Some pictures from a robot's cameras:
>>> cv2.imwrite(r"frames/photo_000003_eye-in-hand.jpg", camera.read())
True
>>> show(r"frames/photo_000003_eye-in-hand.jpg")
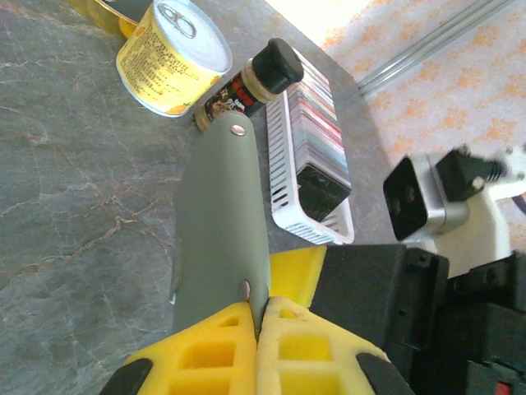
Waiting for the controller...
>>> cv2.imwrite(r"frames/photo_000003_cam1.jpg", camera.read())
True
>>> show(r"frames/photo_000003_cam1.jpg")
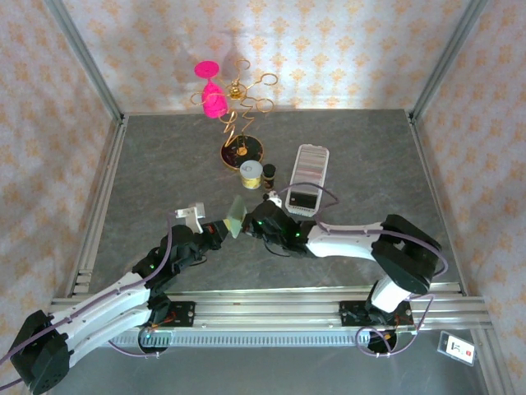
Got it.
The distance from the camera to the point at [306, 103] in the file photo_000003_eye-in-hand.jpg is 37.9 cm.
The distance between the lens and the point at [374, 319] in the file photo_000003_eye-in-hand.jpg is 12.4 cm.
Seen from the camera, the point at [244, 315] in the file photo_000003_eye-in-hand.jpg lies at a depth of 8.0 cm.
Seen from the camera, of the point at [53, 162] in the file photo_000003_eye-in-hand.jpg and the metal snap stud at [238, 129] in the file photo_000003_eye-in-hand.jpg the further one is the point at [53, 162] in the file photo_000003_eye-in-hand.jpg.
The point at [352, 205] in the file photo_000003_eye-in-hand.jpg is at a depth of 50.0 cm.
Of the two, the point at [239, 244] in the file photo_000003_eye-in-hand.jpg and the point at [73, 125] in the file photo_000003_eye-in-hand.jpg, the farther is the point at [73, 125] in the file photo_000003_eye-in-hand.jpg.
